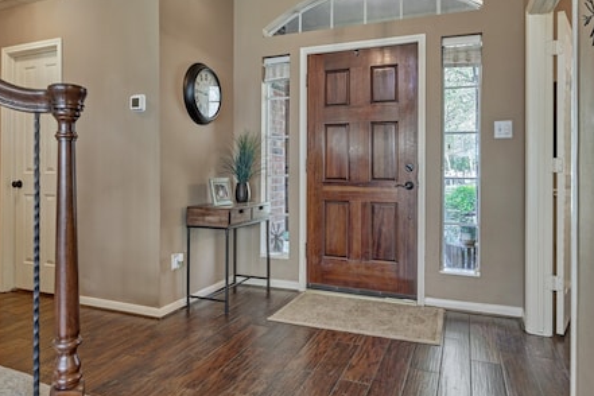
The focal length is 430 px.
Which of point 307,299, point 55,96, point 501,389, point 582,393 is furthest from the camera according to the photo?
point 307,299

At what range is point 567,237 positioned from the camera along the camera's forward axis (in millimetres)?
3048

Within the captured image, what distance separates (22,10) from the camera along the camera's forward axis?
3.51 metres

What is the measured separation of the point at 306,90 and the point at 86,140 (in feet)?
6.17

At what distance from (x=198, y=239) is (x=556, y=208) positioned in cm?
260

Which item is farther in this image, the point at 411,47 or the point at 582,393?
the point at 411,47

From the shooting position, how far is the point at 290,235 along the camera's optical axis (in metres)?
3.91

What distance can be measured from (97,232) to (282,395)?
2041 millimetres

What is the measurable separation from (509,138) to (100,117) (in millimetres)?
3104

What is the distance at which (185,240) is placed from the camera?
341 centimetres

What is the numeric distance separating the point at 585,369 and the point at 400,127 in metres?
2.22

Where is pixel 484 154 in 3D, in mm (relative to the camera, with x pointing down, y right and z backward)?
(-334, 1394, -3302)

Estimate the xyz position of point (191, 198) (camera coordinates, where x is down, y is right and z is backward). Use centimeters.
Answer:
(0, -86, -349)

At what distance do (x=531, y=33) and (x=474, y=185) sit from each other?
113 centimetres

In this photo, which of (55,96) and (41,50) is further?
(41,50)

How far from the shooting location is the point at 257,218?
369cm

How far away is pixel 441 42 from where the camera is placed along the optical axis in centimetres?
337

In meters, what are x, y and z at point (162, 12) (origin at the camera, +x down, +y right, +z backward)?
(-1.37, -1.00, -3.06)

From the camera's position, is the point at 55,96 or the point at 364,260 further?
the point at 364,260

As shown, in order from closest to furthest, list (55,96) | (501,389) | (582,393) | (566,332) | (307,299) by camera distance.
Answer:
(55,96)
(582,393)
(501,389)
(566,332)
(307,299)

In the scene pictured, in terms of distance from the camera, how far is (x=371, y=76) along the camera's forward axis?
3586 mm

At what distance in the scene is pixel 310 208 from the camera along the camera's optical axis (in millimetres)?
3845

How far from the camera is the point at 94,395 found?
6.78 feet
